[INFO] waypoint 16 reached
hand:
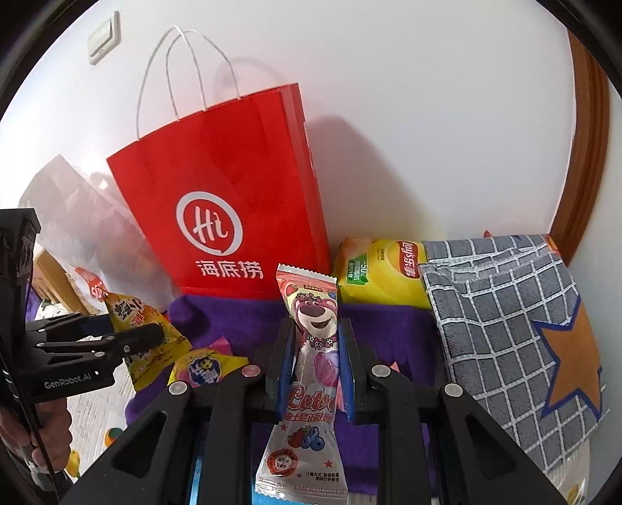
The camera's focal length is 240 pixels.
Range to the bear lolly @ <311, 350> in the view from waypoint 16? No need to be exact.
4 inches
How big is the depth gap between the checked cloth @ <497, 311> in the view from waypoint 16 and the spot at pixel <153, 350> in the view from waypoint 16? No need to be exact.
4 inches
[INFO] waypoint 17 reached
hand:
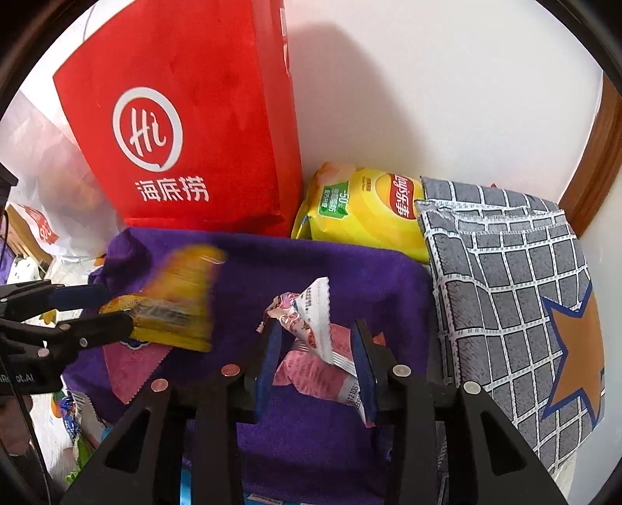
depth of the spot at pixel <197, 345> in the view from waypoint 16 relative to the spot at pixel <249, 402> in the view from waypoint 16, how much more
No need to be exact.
9 inches
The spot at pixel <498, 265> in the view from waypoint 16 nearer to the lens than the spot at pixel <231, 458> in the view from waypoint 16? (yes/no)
No
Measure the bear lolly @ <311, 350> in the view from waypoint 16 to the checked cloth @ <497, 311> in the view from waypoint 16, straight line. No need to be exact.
11 inches
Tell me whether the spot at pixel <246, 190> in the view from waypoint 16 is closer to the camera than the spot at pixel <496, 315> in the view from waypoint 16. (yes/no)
Yes
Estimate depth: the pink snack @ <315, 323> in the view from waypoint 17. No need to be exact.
4 inches
